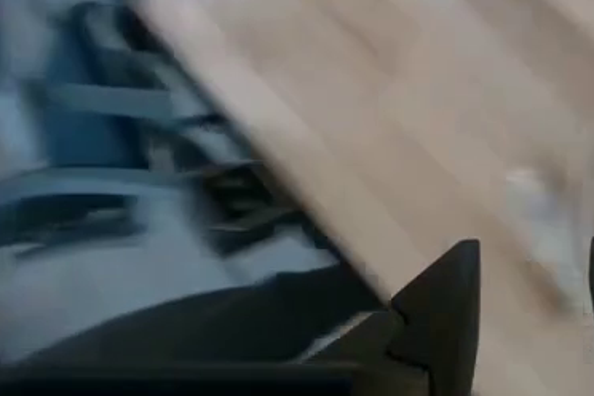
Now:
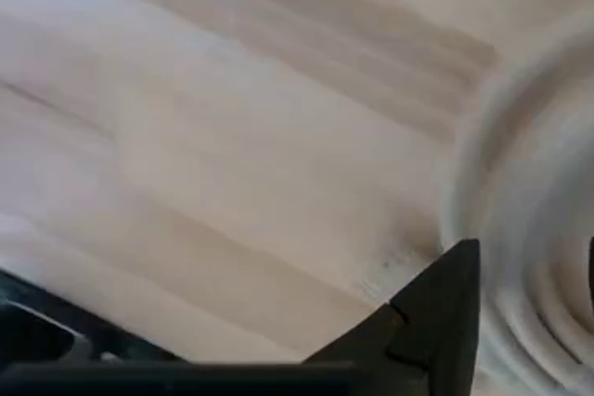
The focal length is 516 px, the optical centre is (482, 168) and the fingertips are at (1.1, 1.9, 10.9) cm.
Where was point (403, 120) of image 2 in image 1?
[570, 105]
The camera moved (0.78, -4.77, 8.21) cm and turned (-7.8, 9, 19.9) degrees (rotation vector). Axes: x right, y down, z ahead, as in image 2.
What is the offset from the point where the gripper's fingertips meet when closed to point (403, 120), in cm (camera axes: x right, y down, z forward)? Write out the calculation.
Match in image 1: (570, 105)
Lens distortion: small
With the camera's turn undone = (570, 105) rotated by (7.8, -9, -19.9) degrees = (452, 21)
Parallax in y = 21 - 120 = -99 px
Pixels from centre = 21 - 168 = -147 px
Depth = (focal length × move down - pixels from centre × move ahead) / parallax = (516 × (-4.77) - (-147) × 8.21) / (-99) = (-2461.32 - (-1206.87)) / (-99) = -1254.45 / (-99) = 12.7 cm
Right of the camera = (x - centre x) × depth / focal length = (403 - 482) × 12.7 / 516 = -1.9 cm
Down from the camera = (y - centre y) × depth / focal length = (120 - 168) × 12.7 / 516 = -1.2 cm
Offset = (right, down, depth) - fingertips = (-1.9, -1.2, 12.7) - (1.1, 1.9, 10.9) = (-3.0, -3.1, 1.8) cm
Between the fingers? no
